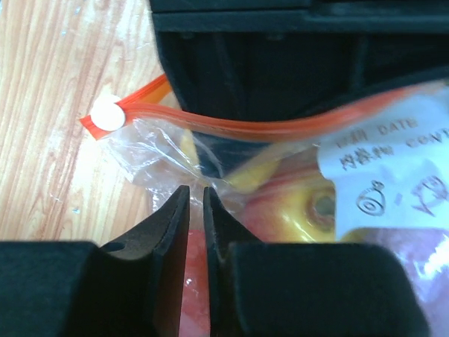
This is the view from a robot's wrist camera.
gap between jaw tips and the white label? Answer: 3.4 inches.
